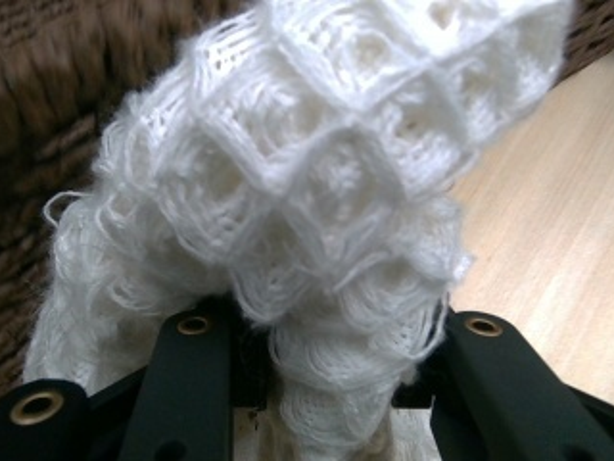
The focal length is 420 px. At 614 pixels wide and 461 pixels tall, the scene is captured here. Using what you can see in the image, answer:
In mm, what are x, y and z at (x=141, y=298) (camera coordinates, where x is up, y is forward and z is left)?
(-13, 76, 31)

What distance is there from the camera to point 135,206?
0.216ft

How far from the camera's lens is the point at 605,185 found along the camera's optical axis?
7.26 inches

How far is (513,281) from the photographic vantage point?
0.542 feet

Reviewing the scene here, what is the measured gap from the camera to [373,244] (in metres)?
0.06

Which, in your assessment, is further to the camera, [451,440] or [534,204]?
[534,204]

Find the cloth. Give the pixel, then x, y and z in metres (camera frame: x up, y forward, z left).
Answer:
(321, 171), at (0.008, 0.057, -0.002)

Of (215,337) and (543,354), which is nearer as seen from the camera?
(215,337)

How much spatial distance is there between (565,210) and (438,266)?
0.468 ft

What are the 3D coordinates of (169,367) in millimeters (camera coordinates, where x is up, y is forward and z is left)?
(-21, 63, 21)

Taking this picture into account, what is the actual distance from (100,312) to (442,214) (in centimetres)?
6.4

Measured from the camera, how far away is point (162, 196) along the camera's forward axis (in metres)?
0.06

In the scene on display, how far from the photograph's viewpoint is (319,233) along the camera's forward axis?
0.06 m

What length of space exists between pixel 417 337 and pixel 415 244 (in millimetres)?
17

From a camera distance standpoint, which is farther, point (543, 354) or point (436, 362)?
point (543, 354)

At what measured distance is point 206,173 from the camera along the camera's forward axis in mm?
59

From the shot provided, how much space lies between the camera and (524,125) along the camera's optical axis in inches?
7.76

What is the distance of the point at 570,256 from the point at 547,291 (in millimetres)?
19
